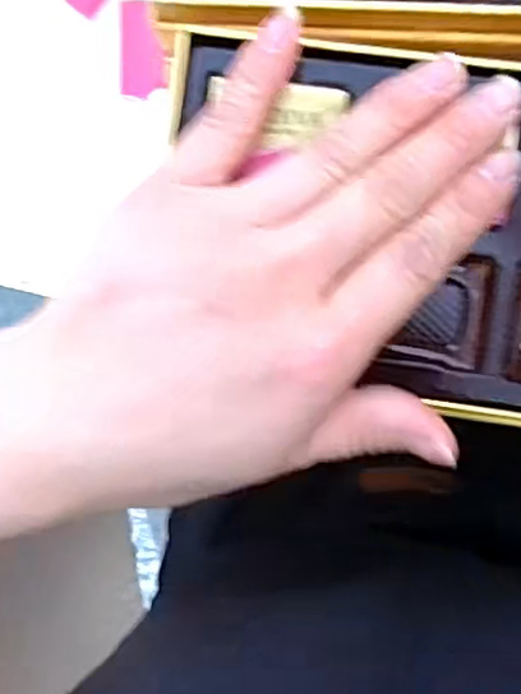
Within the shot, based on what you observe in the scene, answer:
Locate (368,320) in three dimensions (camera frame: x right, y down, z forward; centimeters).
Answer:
(2.8, -0.6, 19.7)

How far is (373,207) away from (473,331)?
0.06 m

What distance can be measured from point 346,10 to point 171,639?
199mm

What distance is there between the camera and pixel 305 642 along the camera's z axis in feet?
0.80

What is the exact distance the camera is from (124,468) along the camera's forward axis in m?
0.20

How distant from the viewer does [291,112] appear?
0.22 meters

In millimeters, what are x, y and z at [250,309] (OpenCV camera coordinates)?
(-2, -8, 188)

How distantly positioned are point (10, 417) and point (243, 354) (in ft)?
0.20

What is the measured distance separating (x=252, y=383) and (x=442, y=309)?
0.07m

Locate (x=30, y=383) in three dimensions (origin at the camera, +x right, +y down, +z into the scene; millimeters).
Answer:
(-60, 10, 196)

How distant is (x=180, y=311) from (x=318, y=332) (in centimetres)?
3.5

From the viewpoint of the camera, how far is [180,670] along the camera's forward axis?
22.7 centimetres

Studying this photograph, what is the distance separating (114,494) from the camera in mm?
201

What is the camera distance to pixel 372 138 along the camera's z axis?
209 millimetres

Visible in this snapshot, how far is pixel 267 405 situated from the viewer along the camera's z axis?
0.632 ft

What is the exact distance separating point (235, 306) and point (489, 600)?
0.557 feet

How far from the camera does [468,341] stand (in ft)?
0.76

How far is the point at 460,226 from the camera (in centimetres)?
20.7
